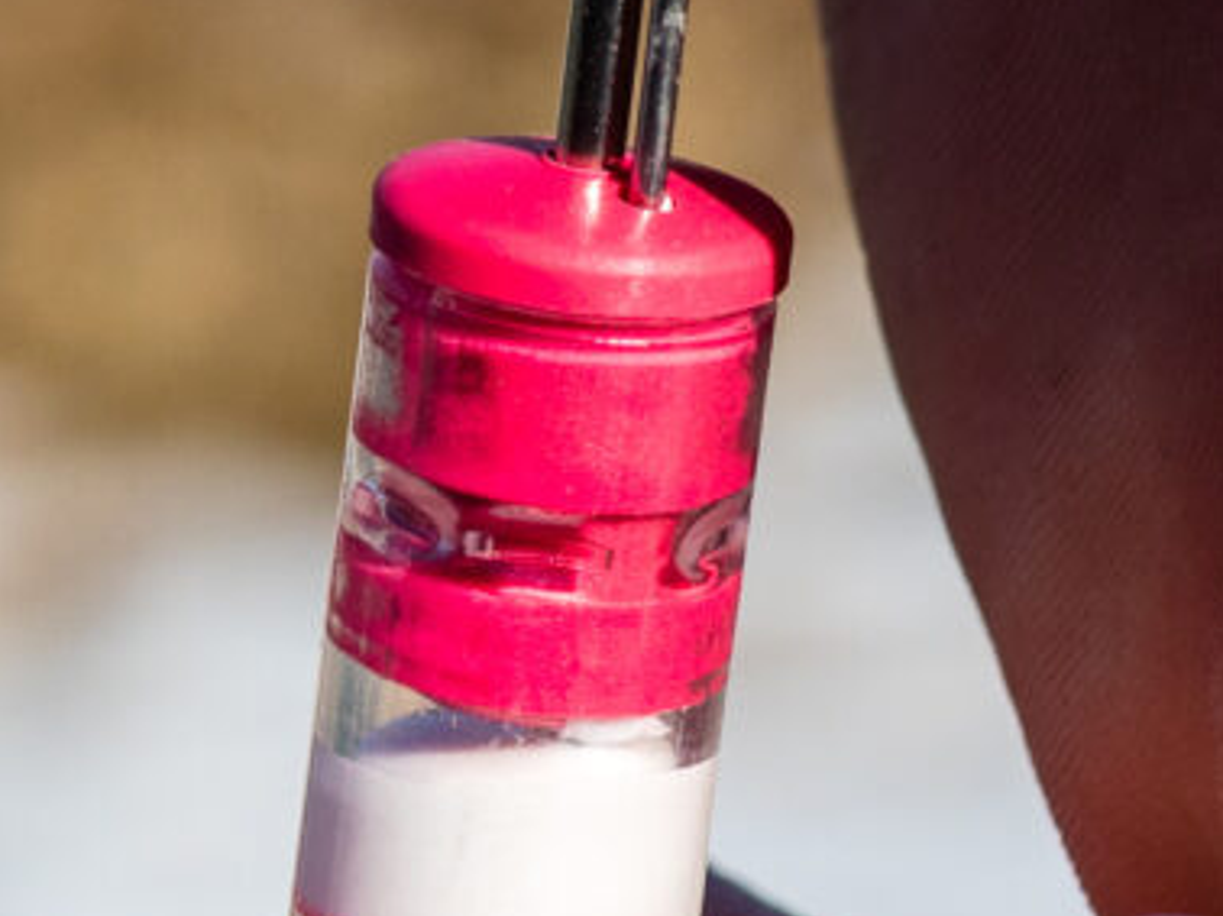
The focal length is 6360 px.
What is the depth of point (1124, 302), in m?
0.229
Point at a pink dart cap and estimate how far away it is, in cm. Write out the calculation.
Pixel: (554, 428)
Endpoints: (519, 713), (587, 169)
Size in the image = sqrt((587 - 519)^2 + (713 - 169)^2) = 548 px
True size: about 1.6 cm
Depth = focal length * true size / size in the image = 6360 * 1.6 / 548 = 18.6 cm
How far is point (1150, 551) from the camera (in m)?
0.227
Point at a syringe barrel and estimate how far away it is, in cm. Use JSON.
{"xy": [519, 720], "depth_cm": 19.2}
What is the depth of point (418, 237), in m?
0.187
